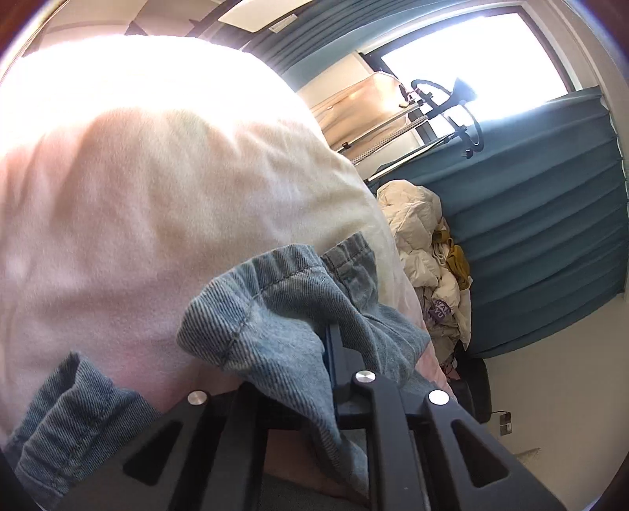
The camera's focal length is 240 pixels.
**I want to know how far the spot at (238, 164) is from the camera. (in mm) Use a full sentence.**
The spot at (238, 164) appears at a camera distance of 118 millimeters.

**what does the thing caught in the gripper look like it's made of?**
blue denim

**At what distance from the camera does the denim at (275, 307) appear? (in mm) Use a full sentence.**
The estimated depth of the denim at (275, 307) from the camera is 101 millimeters.

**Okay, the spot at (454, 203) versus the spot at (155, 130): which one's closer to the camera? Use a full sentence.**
Comparing the spot at (454, 203) with the spot at (155, 130), the nearer to the camera is the spot at (155, 130).

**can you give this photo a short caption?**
robot gripper handling clothing in a bedroom

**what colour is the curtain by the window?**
the curtain is a dark teal blue.

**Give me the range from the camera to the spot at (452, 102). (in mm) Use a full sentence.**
The depth of the spot at (452, 102) is 651 millimeters.

